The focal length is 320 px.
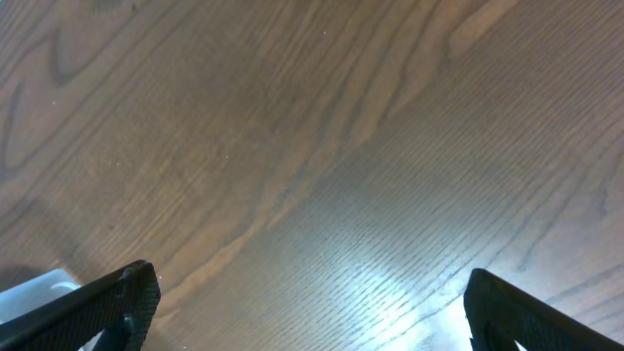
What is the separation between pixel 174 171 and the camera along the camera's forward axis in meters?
0.320

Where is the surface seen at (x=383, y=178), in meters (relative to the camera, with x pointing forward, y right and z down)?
(0.288, 0.063, 0.003)

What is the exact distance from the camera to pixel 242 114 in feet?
0.977

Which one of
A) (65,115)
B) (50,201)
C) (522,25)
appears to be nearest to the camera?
(522,25)

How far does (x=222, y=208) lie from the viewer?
0.318 metres

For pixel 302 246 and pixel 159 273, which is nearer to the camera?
pixel 302 246

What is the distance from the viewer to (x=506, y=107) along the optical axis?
261 mm

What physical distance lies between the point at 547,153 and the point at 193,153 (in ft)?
1.023

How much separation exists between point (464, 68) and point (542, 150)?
9.2cm

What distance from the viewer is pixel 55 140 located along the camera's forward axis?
336mm

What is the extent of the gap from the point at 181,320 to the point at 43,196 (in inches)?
8.15

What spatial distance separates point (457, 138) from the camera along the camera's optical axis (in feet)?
0.891

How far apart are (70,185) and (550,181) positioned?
466 mm

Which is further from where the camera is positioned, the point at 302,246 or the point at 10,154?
the point at 10,154

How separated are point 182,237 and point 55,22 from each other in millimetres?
247

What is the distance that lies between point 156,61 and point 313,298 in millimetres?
275

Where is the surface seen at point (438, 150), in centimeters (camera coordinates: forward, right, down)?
(27.6, 10.8, -2.1)

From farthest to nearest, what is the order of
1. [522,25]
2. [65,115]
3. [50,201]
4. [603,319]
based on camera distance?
[50,201] > [65,115] > [603,319] > [522,25]

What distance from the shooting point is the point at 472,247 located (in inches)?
11.23

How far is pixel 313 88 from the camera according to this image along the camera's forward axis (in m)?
0.283

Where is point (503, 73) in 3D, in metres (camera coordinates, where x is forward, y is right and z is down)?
(0.257, 0.153, -0.082)

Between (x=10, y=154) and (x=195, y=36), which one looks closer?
(x=195, y=36)

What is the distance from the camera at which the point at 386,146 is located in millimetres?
282
